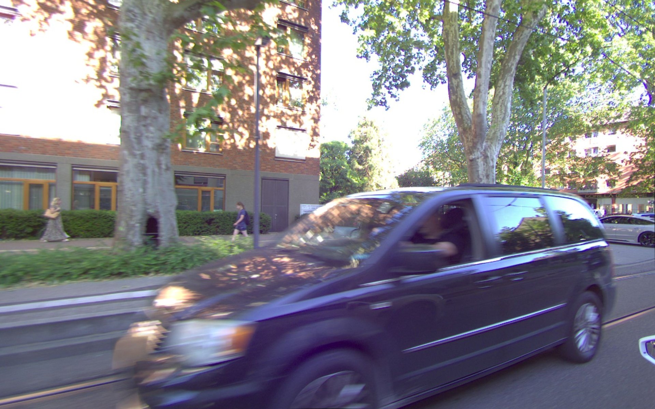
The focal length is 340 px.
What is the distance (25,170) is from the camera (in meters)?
14.4

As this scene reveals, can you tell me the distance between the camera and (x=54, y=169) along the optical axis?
1450cm

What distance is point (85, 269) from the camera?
18.5ft

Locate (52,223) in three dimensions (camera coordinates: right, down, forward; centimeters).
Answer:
(-1025, 60, 1239)

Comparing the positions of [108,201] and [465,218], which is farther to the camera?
[108,201]

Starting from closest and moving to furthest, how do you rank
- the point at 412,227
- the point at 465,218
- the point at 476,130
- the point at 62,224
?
1. the point at 465,218
2. the point at 412,227
3. the point at 476,130
4. the point at 62,224

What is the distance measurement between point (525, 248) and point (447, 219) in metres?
0.84

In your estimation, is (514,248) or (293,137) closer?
(514,248)

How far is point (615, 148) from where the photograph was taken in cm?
5624

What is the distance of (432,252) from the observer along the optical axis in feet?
7.92

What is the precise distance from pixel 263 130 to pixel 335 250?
17.6 m

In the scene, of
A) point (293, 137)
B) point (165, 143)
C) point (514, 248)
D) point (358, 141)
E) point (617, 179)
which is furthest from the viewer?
point (617, 179)

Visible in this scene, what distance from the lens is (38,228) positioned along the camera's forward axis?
43.2 ft

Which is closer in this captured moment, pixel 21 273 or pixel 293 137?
pixel 21 273

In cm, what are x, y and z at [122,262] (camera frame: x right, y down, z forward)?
(-361, 92, 584)

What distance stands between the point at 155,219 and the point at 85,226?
9618 millimetres

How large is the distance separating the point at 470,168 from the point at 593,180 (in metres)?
62.4

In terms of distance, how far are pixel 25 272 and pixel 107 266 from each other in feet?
3.80

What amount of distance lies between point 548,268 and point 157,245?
20.3 feet

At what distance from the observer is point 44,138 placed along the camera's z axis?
14296 mm

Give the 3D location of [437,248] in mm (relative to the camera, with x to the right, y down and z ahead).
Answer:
(769, 287, 2403)

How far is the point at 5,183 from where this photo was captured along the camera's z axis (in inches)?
555

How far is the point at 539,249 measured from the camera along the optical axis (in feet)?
10.2
